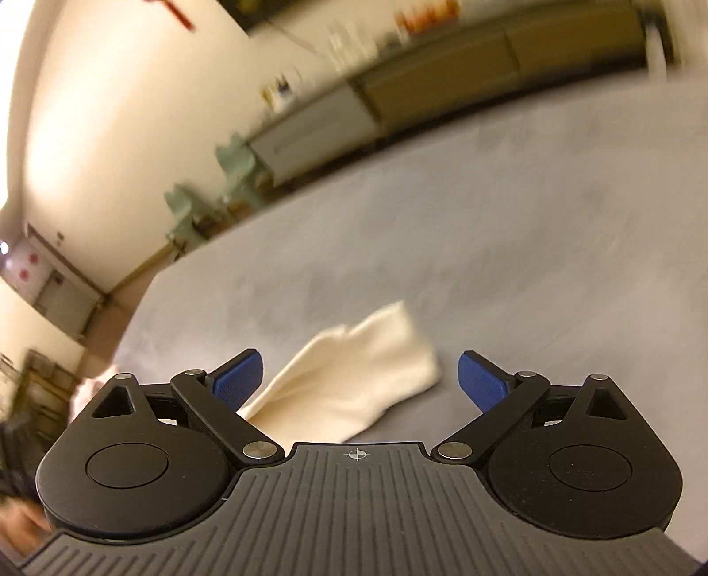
How far away from the viewer does the background cabinet at x=443, y=89 sit?
Options: 38.8 in | 6.4 in | 11.7 in | 21.3 in
38.8 in
Quick one: depth of point x=398, y=296?
Options: 17.2 in | 8.9 in | 4.6 in | 33.3 in
8.9 in
Please compare point x=168, y=207 and point x=330, y=318 and say which is nearer to the camera.
Options: point x=330, y=318 | point x=168, y=207
point x=330, y=318
